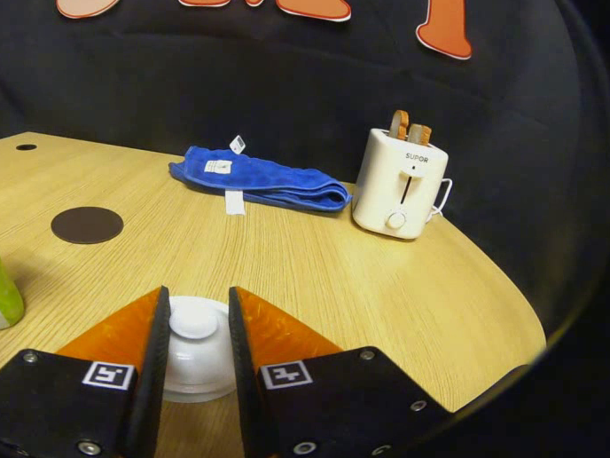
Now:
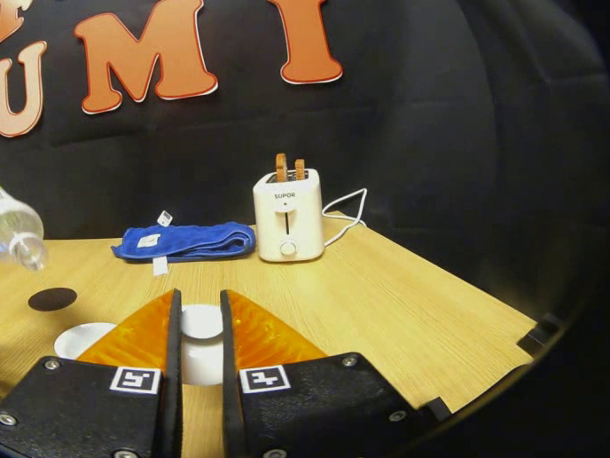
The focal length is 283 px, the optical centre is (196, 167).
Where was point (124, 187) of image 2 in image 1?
[202, 99]
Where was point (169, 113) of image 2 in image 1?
[285, 28]
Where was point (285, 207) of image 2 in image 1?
[413, 171]
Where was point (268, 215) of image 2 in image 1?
[389, 174]
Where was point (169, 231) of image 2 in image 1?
[245, 161]
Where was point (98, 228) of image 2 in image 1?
[154, 138]
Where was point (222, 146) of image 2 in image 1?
[335, 83]
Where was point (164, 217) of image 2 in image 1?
[237, 142]
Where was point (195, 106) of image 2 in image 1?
[317, 30]
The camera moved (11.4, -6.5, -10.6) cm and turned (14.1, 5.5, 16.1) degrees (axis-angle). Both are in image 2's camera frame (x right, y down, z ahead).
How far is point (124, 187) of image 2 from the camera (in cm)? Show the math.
Same point in image 1: (202, 99)
Lens distortion: too large to triangulate
Estimated depth ≈ 69.7 cm
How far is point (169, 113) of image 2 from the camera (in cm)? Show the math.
Same point in image 1: (285, 28)
Lens distortion: too large to triangulate
Estimated depth ≈ 64.6 cm
